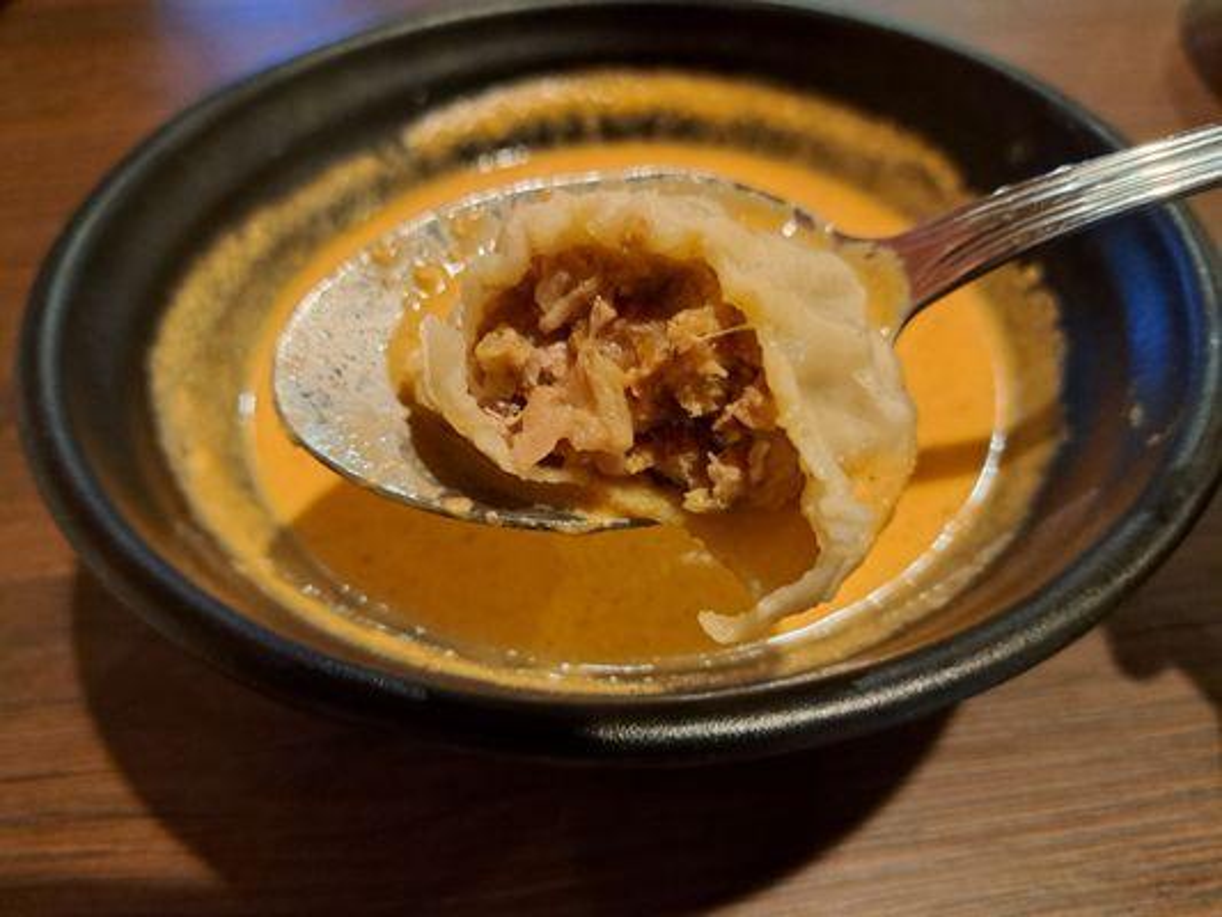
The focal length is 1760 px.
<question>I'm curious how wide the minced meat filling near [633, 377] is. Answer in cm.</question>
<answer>Around 2.2 cm across.</answer>
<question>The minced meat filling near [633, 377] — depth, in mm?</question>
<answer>169 mm.</answer>
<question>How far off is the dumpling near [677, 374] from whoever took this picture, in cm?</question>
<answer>That's 16.9 cm.</answer>
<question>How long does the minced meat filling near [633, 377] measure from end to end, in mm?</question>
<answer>I'd guess 34 mm.</answer>
